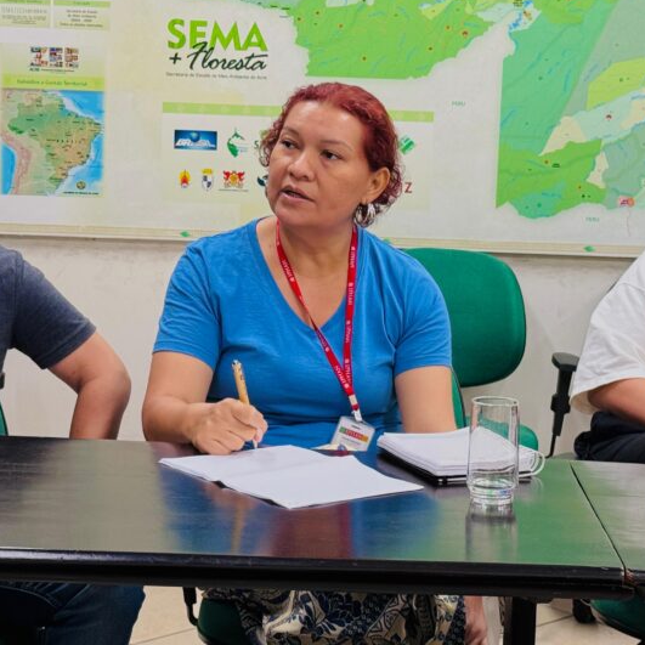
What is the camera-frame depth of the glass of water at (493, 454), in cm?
169.7
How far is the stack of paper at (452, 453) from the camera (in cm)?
189.9
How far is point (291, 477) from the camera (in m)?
1.798
